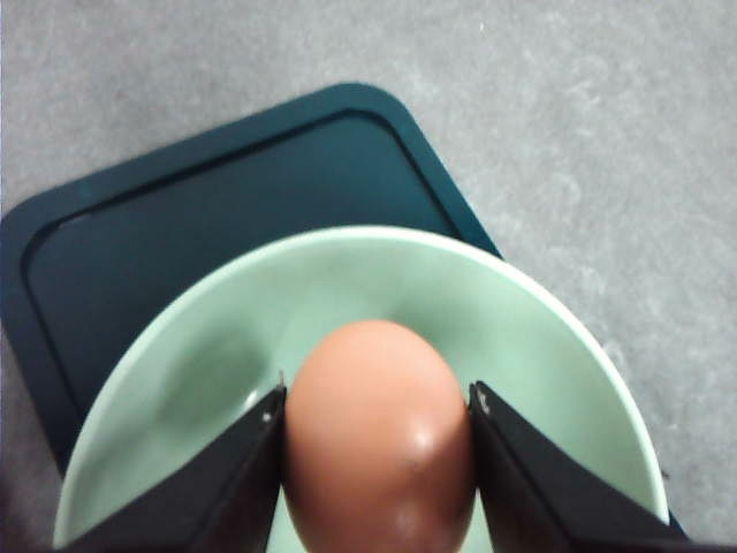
> Now determine: the egg at (x=380, y=444) or the spot at pixel (x=529, y=20), which is farther from the camera?
Farther: the spot at pixel (x=529, y=20)
> Work out how far the spot at pixel (x=699, y=396) is from the camera's viewpoint.
20.4 centimeters from the camera.
> Depth to the spot at pixel (x=191, y=135), please.
Somewhere near 20.8 centimeters.
